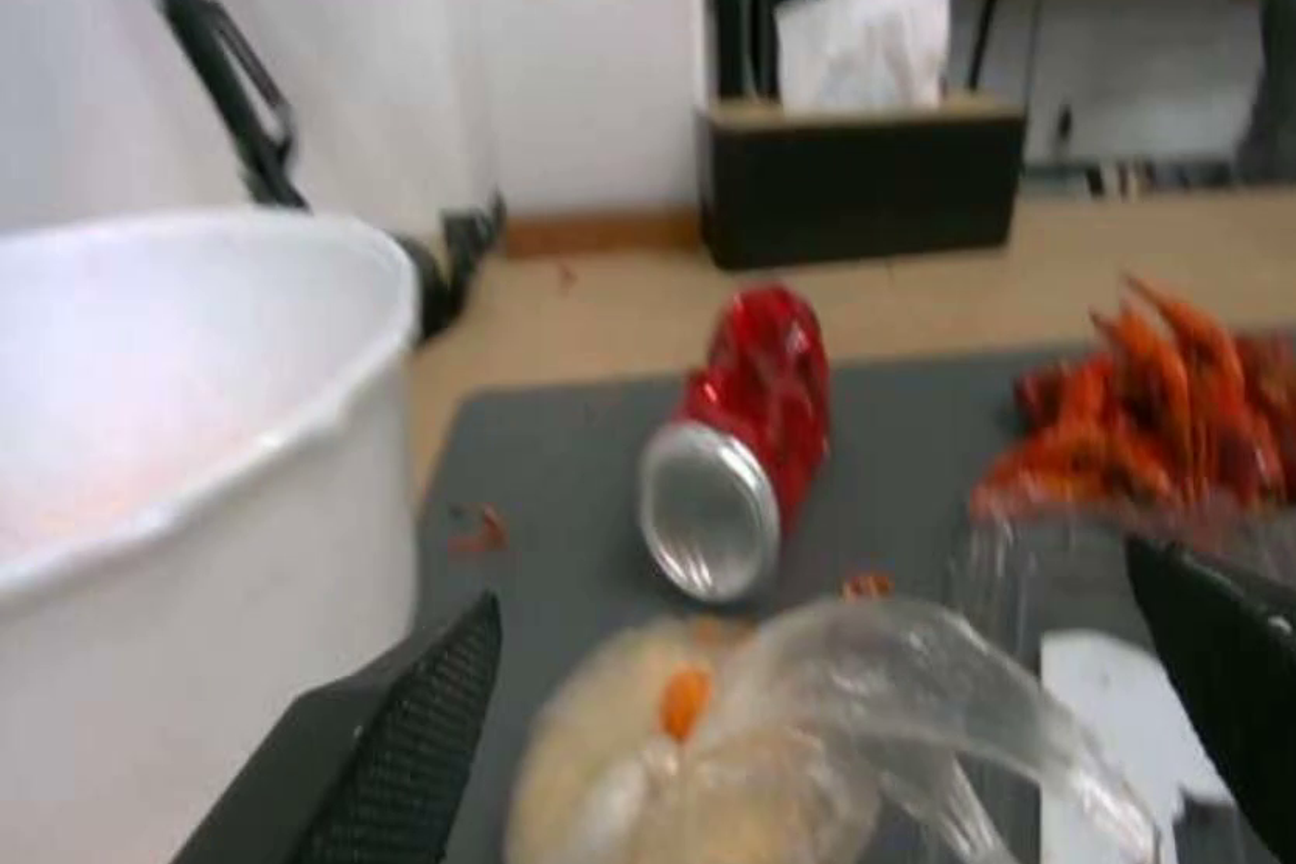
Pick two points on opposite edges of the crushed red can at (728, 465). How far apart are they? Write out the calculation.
Physical span: about 13.1 cm
Edge pixels: (676, 584), (803, 300)
Apparent span = sqrt((803 - 676)^2 + (584 - 300)^2) = 311 px
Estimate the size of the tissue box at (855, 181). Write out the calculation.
Physical span: about 23.3 cm
Edge pixels: (702, 184), (1017, 178)
Apparent span = sqrt((1017 - 702)^2 + (184 - 178)^2) = 315 px
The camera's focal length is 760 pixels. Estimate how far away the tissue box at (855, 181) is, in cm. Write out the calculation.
Distance = focal length * physical span / apparent span = 760 * 23.3 / 315 = 56.2 cm
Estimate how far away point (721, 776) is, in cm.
15.7
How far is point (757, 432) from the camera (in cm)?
27.9
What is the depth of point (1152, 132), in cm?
274.0
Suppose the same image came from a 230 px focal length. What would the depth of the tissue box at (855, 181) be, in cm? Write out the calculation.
Distance = focal length * physical span / apparent span = 230 * 23.3 / 315 = 17.0 cm
